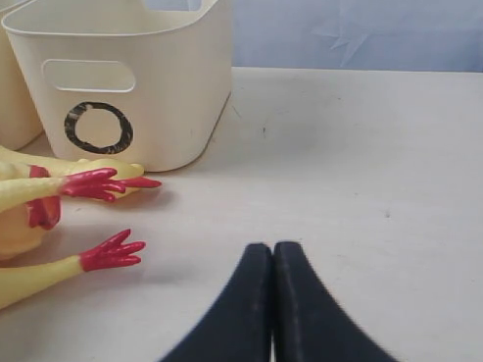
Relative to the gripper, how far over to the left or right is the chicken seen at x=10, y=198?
17.0 centimetres to the left
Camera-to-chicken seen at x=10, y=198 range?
about 32.2 centimetres
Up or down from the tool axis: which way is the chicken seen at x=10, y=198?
down
